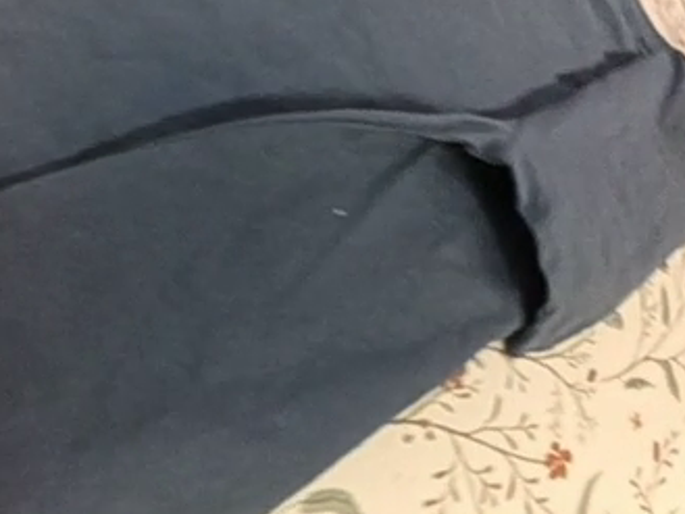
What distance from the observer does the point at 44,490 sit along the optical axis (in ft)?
0.541

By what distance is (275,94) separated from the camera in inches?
9.38

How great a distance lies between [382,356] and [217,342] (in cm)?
5.8

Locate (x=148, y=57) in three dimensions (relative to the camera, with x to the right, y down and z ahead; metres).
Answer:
(-0.061, -0.063, 0.212)

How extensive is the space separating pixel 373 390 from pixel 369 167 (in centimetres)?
7.9

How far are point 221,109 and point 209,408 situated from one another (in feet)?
0.312

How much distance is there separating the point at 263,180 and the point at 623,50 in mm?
276

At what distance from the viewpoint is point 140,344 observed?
189mm

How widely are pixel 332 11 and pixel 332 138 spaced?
5.6cm

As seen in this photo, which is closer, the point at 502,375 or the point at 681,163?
the point at 502,375

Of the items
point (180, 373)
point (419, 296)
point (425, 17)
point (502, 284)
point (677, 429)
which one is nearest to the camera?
point (180, 373)

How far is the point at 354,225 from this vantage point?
242 mm

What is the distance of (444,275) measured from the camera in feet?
0.847

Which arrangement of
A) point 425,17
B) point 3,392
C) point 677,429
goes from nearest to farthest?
point 3,392 < point 425,17 < point 677,429

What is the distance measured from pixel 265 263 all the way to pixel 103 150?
0.060 metres

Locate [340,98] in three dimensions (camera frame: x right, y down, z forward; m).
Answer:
(-0.001, -0.058, 0.255)

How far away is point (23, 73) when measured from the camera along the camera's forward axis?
18.7 cm

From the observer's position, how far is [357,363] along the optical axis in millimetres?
226

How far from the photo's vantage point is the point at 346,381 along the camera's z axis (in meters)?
0.222

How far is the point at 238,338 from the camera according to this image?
0.207 metres

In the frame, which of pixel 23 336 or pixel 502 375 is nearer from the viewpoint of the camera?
pixel 23 336

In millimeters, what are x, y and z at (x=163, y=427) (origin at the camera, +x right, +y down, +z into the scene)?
(-49, 47, 187)

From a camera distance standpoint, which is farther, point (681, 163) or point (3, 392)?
point (681, 163)
